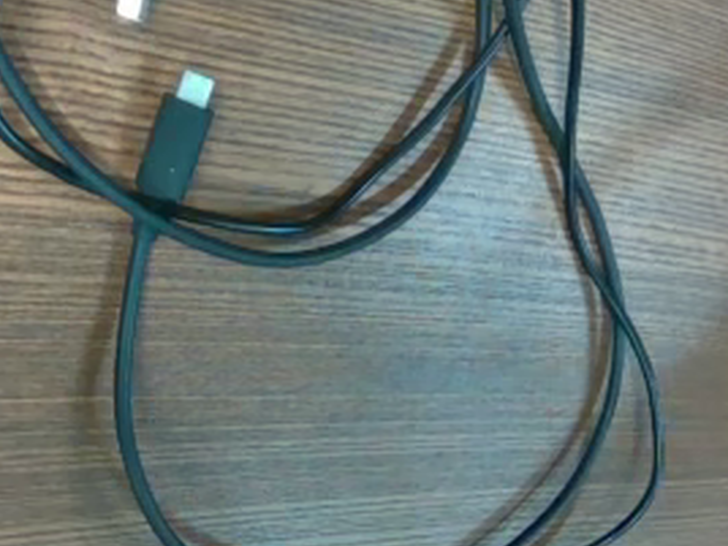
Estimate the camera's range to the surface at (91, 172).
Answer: 193 mm or so.
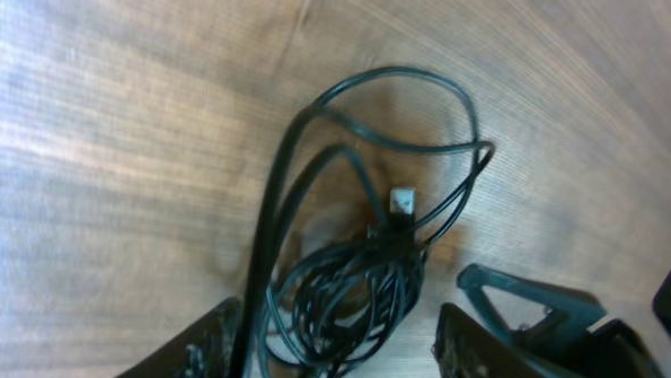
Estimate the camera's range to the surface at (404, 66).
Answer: 173 mm or so.
